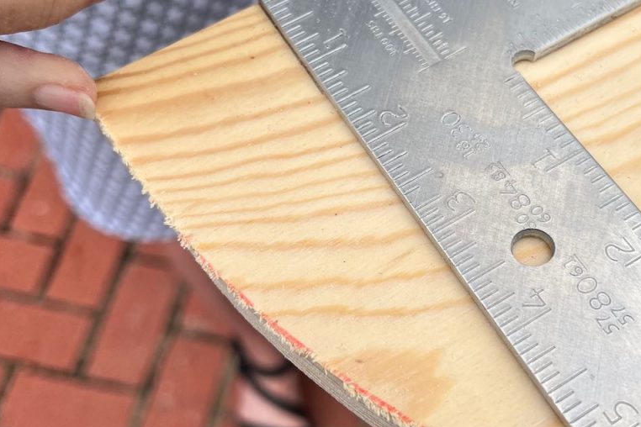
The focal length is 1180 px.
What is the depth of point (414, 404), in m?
0.922
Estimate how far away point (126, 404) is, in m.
1.649
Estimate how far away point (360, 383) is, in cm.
92.6
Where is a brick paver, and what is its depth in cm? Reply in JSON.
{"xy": [65, 410], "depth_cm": 164.0}
